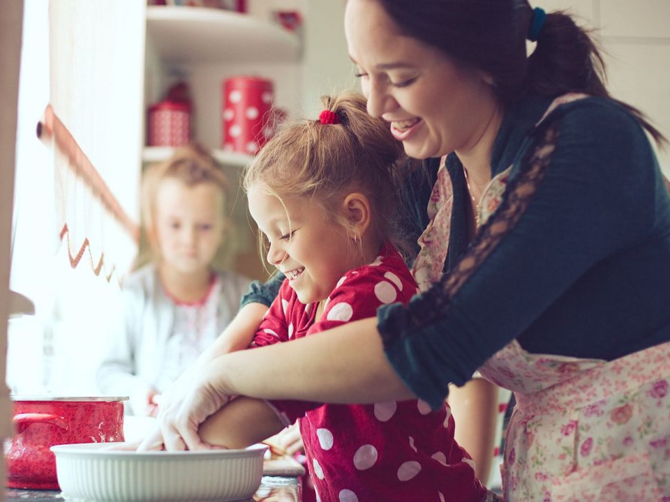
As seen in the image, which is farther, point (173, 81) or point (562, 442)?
point (173, 81)

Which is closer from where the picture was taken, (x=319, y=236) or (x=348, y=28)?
(x=348, y=28)

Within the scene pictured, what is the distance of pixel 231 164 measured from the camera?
2743mm

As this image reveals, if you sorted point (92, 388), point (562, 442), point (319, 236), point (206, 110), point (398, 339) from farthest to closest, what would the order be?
point (206, 110) → point (92, 388) → point (319, 236) → point (562, 442) → point (398, 339)

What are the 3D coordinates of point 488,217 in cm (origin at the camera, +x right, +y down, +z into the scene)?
(14, -3, 78)

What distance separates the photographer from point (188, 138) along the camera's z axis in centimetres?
281

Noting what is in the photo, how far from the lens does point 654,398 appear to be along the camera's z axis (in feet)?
2.58

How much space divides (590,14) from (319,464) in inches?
83.5

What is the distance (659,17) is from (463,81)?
6.73 ft

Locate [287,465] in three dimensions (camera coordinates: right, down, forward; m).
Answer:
(-0.06, 0.28, 1.10)

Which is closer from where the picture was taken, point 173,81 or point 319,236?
point 319,236

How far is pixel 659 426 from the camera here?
2.57ft

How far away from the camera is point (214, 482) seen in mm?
697

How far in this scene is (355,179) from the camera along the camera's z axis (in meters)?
1.05

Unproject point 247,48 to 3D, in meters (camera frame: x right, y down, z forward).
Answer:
(-0.31, -0.71, 2.91)

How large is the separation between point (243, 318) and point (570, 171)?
56 cm

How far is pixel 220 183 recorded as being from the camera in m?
2.63

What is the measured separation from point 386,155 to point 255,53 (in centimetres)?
201

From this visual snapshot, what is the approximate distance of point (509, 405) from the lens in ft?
5.59

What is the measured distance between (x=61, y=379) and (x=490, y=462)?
1139 mm

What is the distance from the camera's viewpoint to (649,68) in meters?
2.61

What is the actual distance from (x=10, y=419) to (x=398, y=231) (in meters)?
0.61

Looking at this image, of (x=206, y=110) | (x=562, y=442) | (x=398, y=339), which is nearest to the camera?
(x=398, y=339)
